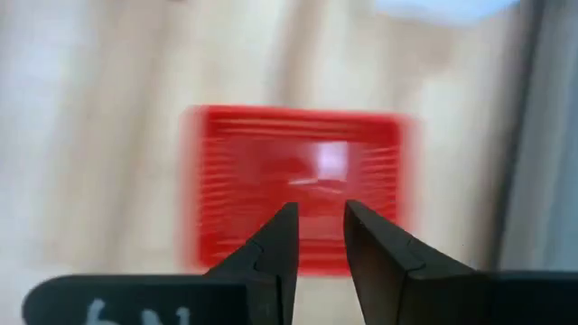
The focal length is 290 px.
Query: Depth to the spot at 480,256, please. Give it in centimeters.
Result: 27.3
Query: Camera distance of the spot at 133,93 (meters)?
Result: 0.267
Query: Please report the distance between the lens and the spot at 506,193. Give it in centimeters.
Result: 27.0
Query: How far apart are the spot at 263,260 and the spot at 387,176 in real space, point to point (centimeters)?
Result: 22.2
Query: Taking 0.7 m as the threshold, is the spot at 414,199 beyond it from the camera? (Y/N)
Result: N
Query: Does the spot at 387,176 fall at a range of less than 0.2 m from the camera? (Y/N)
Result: N
